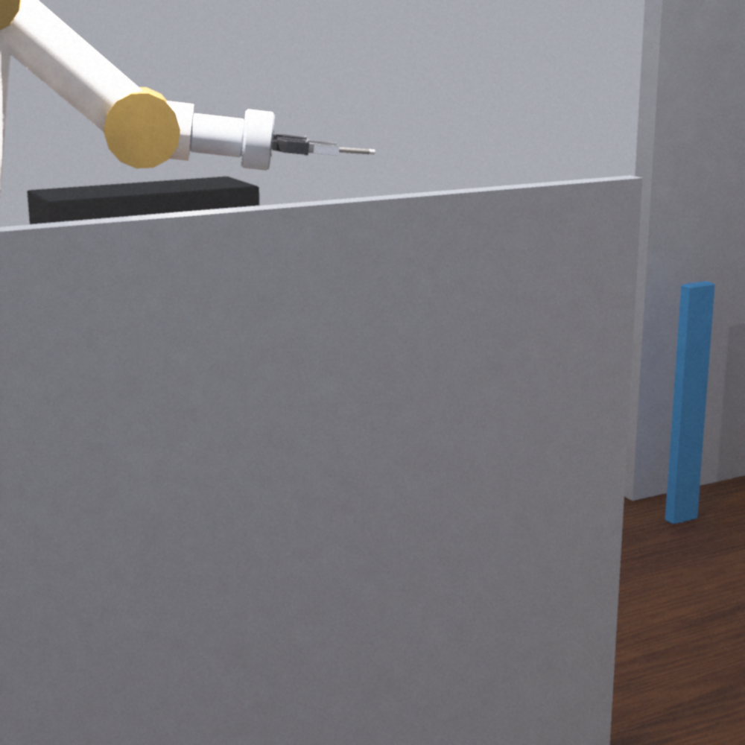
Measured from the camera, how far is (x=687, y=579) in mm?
2986

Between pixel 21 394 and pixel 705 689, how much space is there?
73.23 inches

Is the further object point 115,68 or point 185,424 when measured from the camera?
point 115,68

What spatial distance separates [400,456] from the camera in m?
1.219

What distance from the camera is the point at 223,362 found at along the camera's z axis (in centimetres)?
110.7

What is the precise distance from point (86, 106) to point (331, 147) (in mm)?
341

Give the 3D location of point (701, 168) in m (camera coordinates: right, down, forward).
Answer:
(0.841, -0.521, 3.266)

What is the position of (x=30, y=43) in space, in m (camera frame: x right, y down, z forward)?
(-0.451, -0.434, 1.685)

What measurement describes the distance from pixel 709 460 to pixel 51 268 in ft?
9.224

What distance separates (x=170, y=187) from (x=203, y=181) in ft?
0.460

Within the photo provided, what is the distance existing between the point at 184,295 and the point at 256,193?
259.4cm

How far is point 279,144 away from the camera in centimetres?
178.2

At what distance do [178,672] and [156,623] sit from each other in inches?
2.21

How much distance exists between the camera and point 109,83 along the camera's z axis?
5.689 ft

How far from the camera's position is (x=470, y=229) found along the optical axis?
3.909ft

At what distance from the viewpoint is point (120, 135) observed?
1.742 metres

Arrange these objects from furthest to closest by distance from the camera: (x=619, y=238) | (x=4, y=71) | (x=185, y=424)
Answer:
1. (x=4, y=71)
2. (x=619, y=238)
3. (x=185, y=424)

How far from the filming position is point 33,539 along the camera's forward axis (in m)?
1.067

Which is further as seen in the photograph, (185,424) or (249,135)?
(249,135)

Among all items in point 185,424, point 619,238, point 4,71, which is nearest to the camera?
point 185,424

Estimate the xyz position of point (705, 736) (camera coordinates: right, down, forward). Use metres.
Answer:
(0.614, 0.672, 2.357)

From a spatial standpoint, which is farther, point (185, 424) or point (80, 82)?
point (80, 82)

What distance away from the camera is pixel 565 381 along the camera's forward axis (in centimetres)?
129.1
